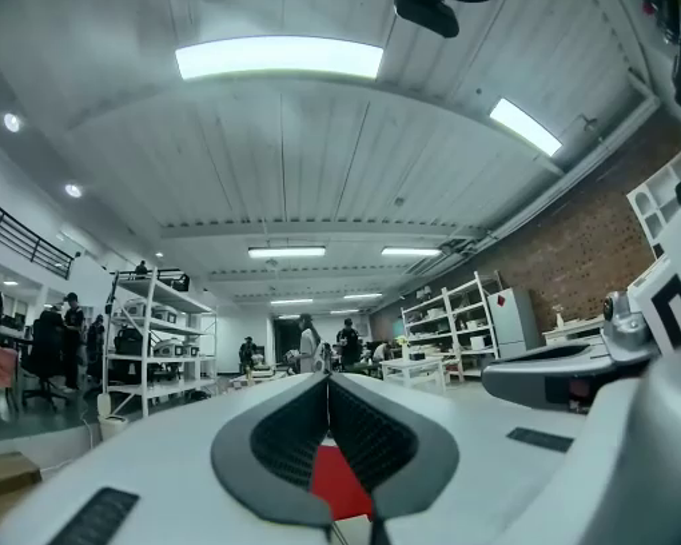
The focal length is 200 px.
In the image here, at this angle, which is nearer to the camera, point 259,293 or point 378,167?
point 378,167

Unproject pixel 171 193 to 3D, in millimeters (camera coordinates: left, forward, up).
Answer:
(2049, 1905, 992)

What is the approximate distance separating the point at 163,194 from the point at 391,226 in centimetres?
333.9

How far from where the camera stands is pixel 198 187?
197.0cm

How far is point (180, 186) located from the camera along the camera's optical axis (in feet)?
6.12

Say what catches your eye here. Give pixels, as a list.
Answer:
- red cloth (341,482)

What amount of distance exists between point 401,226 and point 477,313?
103.90 inches

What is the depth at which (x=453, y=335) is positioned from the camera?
155.24 inches

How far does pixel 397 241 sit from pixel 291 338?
4015mm

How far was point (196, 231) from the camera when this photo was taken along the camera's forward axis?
101.18 inches

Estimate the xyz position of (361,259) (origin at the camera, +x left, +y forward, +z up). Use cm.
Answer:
(-48.5, 470.2, 29.7)

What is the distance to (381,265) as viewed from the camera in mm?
5150

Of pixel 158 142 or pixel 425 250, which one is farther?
pixel 425 250

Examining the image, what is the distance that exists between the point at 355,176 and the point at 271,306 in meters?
4.59

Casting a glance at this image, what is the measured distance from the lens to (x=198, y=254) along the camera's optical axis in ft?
11.03

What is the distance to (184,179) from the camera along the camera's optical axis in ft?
5.92

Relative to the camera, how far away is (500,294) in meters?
2.95

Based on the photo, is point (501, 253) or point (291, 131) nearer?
point (291, 131)
